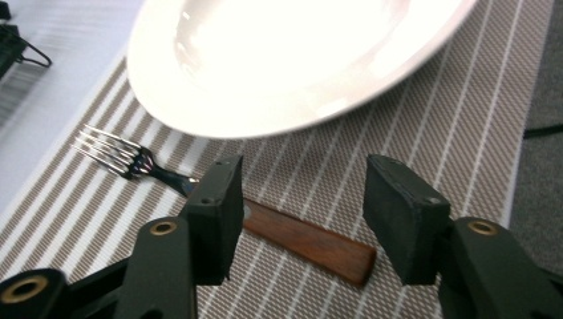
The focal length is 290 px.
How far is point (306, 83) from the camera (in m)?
0.17
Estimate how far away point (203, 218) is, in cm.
6.9
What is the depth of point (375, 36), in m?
0.16
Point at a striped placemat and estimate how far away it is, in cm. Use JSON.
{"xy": [442, 122], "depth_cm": 13.8}
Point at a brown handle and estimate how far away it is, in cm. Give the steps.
Pixel: (340, 255)
Opposite edges: (249, 209), (370, 270)
Size in the image = √((370 − 249)² + (270 − 209)²) = 136 px
True size ≈ 6.1 cm
Depth = focal length × true size / size in the image = 290 × 6.1 / 136 = 13.0 cm
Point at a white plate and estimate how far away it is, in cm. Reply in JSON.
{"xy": [248, 68], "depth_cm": 18.7}
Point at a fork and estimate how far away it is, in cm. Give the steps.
Pixel: (125, 157)
Opposite edges: (128, 178), (141, 146)
Size in the image = √((141 − 128)² + (178 − 146)²) = 35 px
True size ≈ 2.3 cm
Depth = focal length × true size / size in the image = 290 × 2.3 / 35 = 19.1 cm
